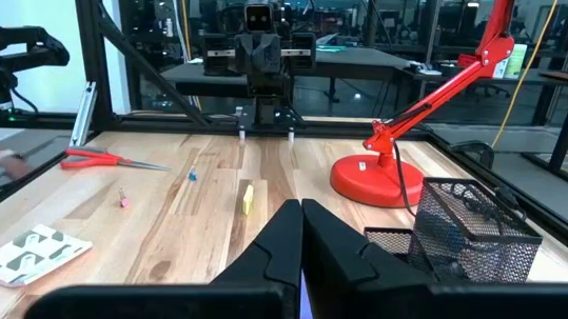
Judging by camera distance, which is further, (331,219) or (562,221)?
(562,221)

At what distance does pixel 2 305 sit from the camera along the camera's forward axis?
28.6cm

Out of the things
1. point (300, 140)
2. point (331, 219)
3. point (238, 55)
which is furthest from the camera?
point (300, 140)

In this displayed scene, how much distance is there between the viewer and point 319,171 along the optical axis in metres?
0.595

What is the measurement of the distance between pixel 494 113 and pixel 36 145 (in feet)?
12.606

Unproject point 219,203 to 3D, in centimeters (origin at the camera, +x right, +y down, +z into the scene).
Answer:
(-9.0, 6.1, 47.3)

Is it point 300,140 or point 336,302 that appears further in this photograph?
point 300,140

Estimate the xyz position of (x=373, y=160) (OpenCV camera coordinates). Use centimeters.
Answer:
(14.9, 0.2, 57.9)

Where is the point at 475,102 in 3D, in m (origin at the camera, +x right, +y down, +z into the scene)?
(1.899, -0.566, 3.444)

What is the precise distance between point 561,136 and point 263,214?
335.5 centimetres

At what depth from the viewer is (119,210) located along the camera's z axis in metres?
0.439

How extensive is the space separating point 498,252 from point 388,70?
0.832m

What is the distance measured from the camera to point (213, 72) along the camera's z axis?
0.590m

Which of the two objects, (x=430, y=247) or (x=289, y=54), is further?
(x=289, y=54)

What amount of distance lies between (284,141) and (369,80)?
44.1 cm

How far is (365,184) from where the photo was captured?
500 mm

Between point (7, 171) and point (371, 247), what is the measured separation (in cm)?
62.6

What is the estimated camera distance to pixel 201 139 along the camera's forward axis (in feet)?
2.314

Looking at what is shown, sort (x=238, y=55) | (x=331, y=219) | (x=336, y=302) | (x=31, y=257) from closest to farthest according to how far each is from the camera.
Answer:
(x=336, y=302)
(x=331, y=219)
(x=31, y=257)
(x=238, y=55)

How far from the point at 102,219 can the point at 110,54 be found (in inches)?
32.88

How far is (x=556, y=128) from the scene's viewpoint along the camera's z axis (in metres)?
3.438

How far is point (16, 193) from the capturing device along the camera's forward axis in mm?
461

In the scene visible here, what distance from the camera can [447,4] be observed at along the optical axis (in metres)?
3.224
